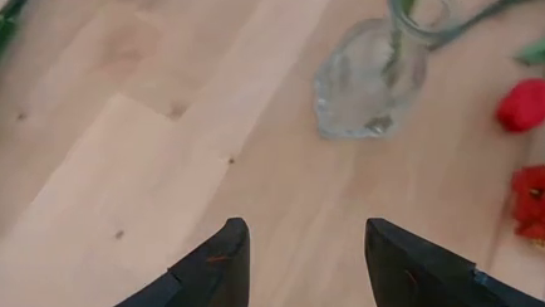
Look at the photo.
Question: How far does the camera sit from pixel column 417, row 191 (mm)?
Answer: Its depth is about 294 mm.

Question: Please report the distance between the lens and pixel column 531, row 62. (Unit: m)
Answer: Somewhere near 0.356 m.

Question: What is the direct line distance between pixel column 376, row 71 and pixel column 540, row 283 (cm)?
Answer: About 19.6 cm.

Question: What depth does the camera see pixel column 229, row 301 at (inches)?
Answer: Roughly 3.0 in from the viewpoint.

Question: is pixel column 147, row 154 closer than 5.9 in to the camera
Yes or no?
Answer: No.

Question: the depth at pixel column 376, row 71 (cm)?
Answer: 25.0 cm, roughly.

